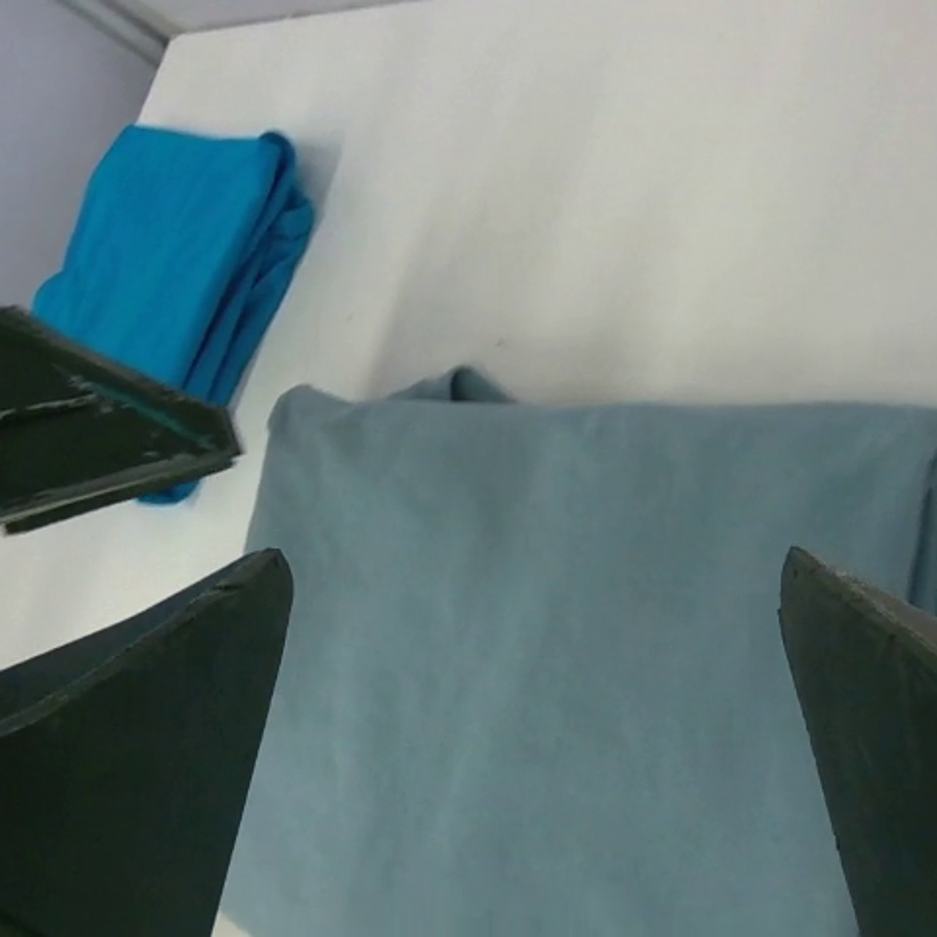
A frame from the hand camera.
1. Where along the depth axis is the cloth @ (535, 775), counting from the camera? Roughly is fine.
290 millimetres
